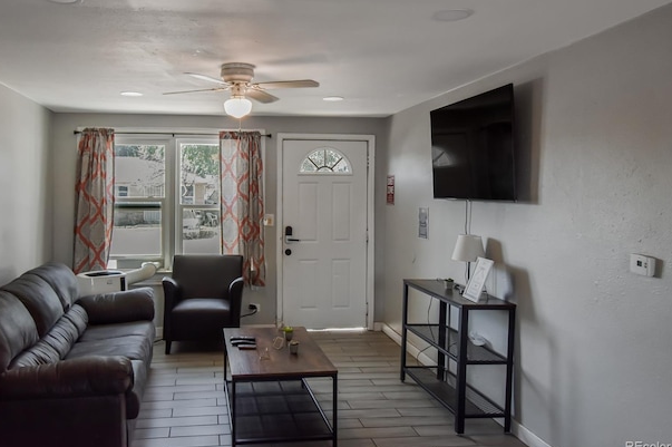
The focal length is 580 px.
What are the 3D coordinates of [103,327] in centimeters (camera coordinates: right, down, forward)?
(-190, 84, 479)

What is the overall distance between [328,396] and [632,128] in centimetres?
285

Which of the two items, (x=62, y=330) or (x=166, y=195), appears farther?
(x=166, y=195)

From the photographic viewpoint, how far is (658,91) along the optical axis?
2573mm

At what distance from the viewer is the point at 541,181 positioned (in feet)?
11.4

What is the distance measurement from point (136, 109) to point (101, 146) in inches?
21.4

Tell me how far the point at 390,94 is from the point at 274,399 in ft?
8.55

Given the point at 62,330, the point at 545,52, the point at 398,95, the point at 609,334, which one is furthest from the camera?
the point at 398,95

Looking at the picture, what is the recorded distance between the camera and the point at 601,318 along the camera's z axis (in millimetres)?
2928

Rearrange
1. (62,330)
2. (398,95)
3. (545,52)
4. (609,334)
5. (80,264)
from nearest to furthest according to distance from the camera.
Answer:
1. (609,334)
2. (545,52)
3. (62,330)
4. (398,95)
5. (80,264)

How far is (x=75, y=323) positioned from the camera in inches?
174

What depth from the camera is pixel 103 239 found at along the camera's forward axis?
6007mm

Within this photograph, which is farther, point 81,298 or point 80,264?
point 80,264

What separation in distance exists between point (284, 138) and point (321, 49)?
3065mm

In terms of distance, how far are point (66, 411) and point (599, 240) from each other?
9.37 feet

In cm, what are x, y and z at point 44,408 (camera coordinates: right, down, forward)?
(-149, 94, 300)

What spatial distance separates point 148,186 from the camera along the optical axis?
20.5ft

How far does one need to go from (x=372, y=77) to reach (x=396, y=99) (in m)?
1.05

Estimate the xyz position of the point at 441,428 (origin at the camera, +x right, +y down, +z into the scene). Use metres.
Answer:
(0.70, 1.35, 3.87)

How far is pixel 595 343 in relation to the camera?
2975mm

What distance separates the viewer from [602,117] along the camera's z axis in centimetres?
295

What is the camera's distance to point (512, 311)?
372cm
